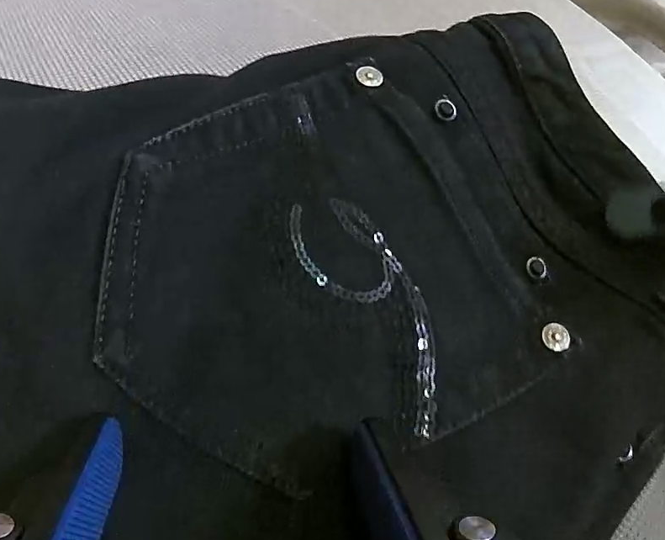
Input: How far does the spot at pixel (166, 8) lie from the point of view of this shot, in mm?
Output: ~274mm.
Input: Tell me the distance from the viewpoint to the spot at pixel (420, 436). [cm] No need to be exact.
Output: ~12cm.
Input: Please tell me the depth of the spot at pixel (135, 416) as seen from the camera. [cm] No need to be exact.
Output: ~11cm.
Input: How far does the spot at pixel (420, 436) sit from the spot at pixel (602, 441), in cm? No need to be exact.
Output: ~6cm.
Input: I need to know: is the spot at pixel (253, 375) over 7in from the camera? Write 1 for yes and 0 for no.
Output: 0
